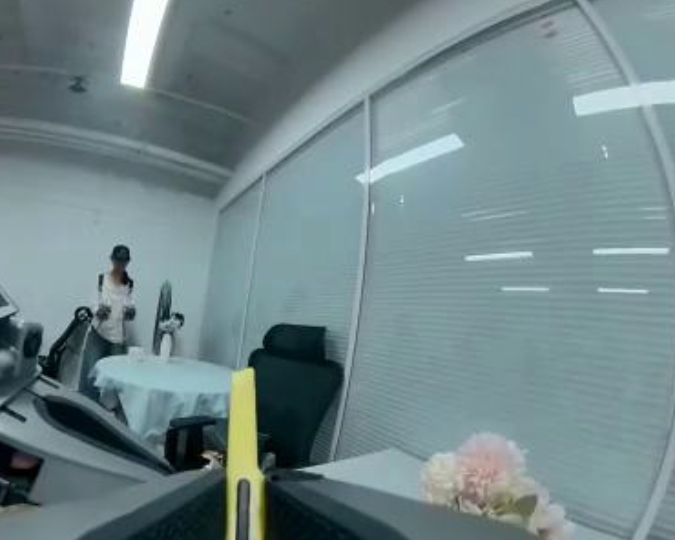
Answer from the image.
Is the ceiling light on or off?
On

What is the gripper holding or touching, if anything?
It seems to be holding a long, flat yellow object with a dark slot near its lower end.

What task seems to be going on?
It isn't clear, but a long yellow object is being held up in an office-like room while a person stands in the background.

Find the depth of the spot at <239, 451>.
roughly 0.10m

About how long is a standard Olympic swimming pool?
50 metres

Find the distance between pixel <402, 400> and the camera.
roughly 0.97m

